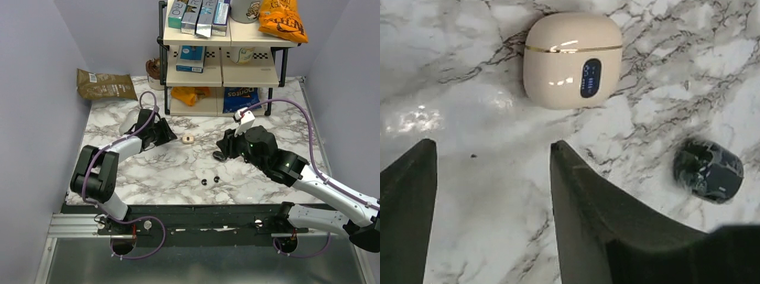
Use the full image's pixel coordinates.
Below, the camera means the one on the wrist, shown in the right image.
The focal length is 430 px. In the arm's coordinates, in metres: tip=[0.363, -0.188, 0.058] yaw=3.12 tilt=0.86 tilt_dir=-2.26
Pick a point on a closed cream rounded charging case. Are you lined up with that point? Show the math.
Closed cream rounded charging case: at (572, 59)
Spot straight below the gripper: (435, 118)
Gap right in the picture: about 0.056 m
Gap up in the picture: about 0.023 m
Picture right, in the arm's axes = (cos(yaw), sin(yaw)) = (cos(3.12), sin(3.12)) = (-1.000, 0.022)
Picture up, in the arm's axes = (-sin(yaw), cos(yaw)) = (-0.022, -1.000)
Move = gap right * picture right + gap up * picture up = 0.056 * (-1.000, 0.022) + 0.023 * (-0.022, -1.000) = (-0.057, -0.022) m
Target = tip + move = (0.363, -0.188) + (-0.057, -0.022) = (0.306, -0.210) m
Distance to move = sqrt((-0.057)^2 + (-0.022)^2) = 0.061 m
Lined up (within 0.02 m)? 0.061 >= 0.02, so no
